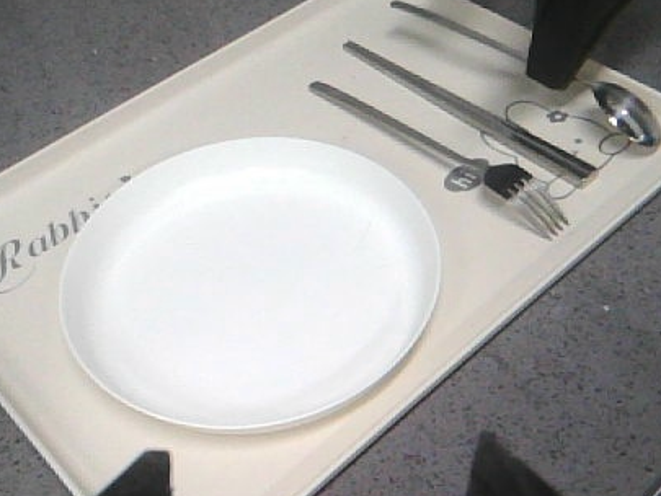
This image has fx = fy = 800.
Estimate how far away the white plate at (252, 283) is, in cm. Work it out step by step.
Actual size ≈ 18.1 cm
Edge pixels: (61, 293), (438, 275)
Size in pixels = √((438 − 61)² + (293 − 275)²) = 377 px
Distance from the camera = focal length × actual size ÷ size in pixels = 800 × 18.1 ÷ 377 = 38.4 cm
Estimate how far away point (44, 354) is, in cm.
38.6
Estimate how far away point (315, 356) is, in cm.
37.2
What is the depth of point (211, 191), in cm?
43.9
